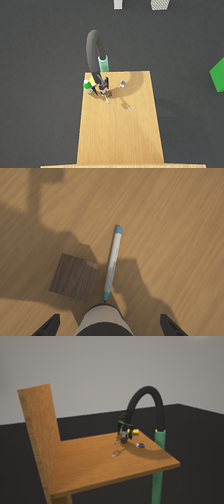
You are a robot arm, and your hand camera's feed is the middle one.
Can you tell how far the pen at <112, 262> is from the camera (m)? 0.181 meters
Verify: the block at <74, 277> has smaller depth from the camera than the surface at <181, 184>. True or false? true
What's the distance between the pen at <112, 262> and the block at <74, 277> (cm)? 5.2 centimeters
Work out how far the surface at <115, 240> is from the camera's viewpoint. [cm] 18.6 centimeters
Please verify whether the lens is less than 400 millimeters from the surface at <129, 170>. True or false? true
